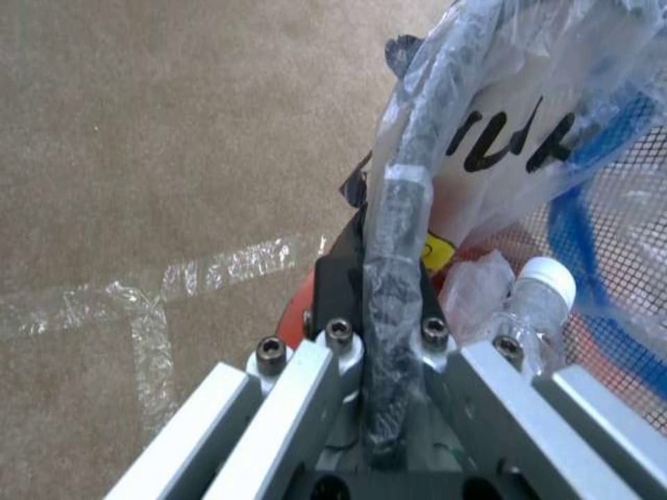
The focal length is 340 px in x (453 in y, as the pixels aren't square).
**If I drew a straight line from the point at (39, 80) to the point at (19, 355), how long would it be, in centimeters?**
I get 36.6 cm.

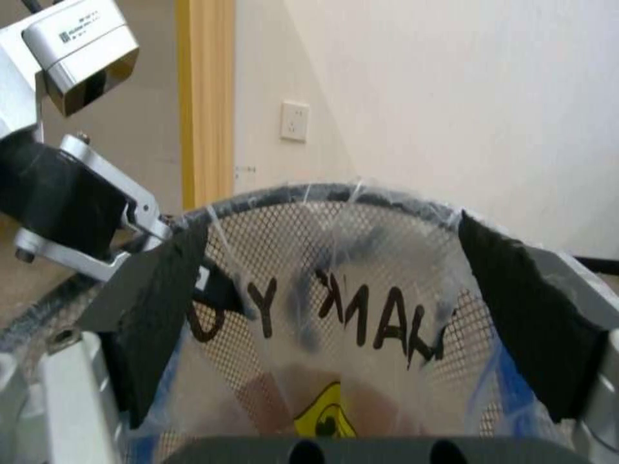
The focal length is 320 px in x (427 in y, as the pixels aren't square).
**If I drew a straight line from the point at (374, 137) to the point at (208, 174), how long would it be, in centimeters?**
I get 57.8 cm.

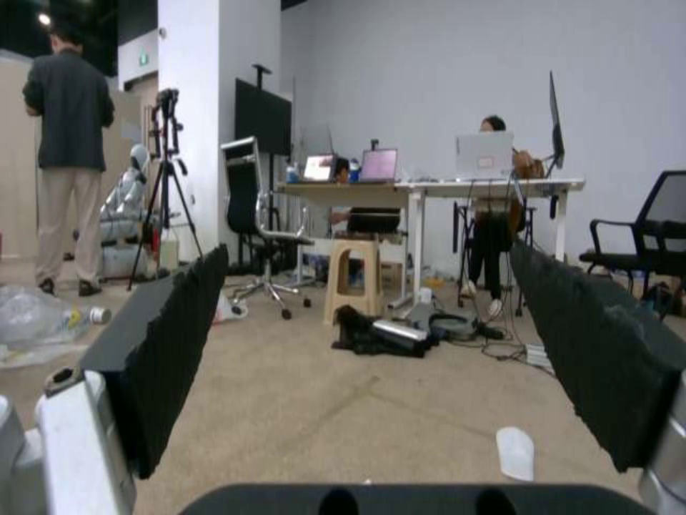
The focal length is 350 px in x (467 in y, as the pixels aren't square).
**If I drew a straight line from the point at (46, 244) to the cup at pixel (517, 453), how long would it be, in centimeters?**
I get 329.1 cm.

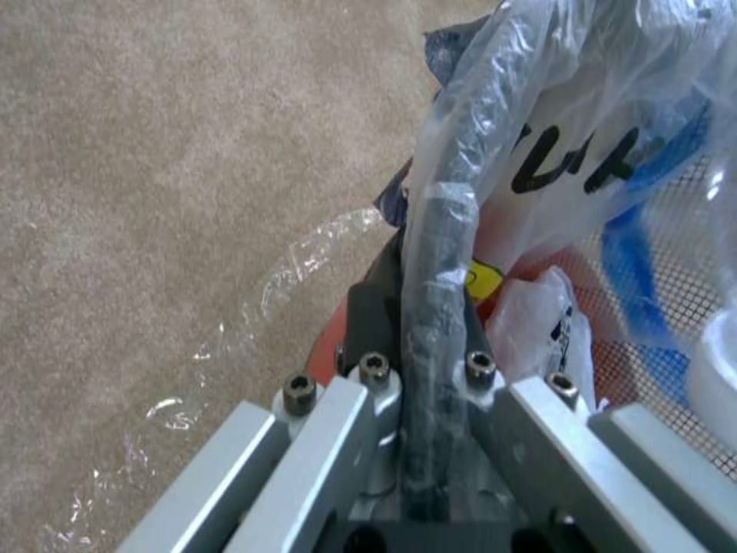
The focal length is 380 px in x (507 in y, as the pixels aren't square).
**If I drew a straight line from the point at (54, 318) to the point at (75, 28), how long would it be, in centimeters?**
I get 30.5 cm.

